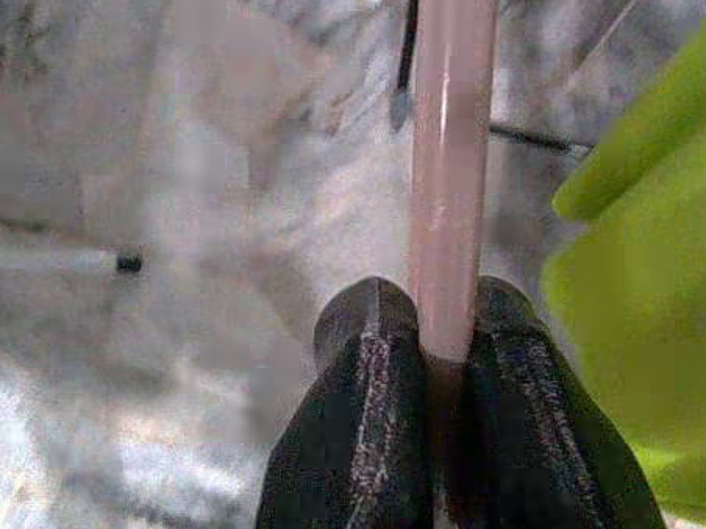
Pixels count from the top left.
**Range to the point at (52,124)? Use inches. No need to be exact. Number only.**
36

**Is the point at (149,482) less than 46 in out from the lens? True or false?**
true

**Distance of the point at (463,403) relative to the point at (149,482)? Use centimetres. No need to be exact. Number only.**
74

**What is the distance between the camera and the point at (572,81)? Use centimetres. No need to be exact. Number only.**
91

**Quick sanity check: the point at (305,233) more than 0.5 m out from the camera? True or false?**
true

